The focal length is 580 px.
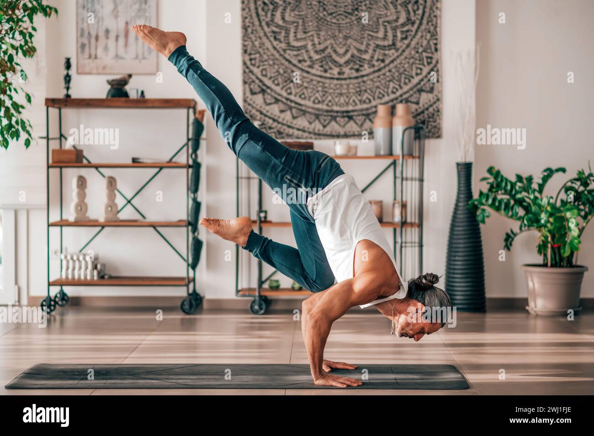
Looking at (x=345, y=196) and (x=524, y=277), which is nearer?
(x=345, y=196)

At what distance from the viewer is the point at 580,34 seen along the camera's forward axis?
5.03m

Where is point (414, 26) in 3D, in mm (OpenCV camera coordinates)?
(991, -1614, 4922)

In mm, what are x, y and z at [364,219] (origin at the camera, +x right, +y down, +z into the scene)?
(328, 8, 2826)

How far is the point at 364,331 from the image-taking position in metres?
4.23

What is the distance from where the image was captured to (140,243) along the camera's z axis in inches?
203

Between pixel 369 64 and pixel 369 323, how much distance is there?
7.12ft

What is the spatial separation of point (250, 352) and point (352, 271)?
3.80 feet

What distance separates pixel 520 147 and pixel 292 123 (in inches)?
78.4

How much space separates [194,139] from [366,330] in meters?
2.02

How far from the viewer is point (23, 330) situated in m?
4.21

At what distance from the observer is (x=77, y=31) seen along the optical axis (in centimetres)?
506

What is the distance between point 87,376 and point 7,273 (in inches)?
98.8

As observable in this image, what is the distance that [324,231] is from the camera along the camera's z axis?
112 inches

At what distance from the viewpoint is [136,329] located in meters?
4.29

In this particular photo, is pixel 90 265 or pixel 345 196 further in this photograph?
pixel 90 265

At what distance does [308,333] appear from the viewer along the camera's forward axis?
2736 millimetres

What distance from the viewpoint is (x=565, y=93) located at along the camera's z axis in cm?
507

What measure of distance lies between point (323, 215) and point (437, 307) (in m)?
0.70
